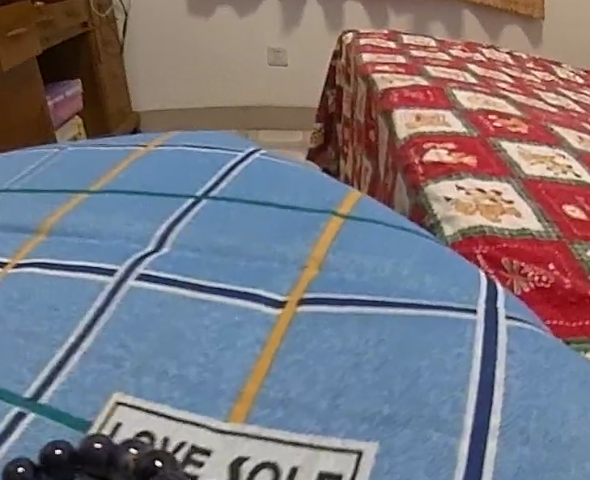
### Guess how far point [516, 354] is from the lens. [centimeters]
approx. 15.1 centimeters

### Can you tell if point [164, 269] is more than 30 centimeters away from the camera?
no

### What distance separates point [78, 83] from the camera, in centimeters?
approx. 160.2 centimeters

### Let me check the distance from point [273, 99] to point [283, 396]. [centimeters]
approx. 216.6 centimeters

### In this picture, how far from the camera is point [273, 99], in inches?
approx. 87.0 inches

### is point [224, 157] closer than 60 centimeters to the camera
yes

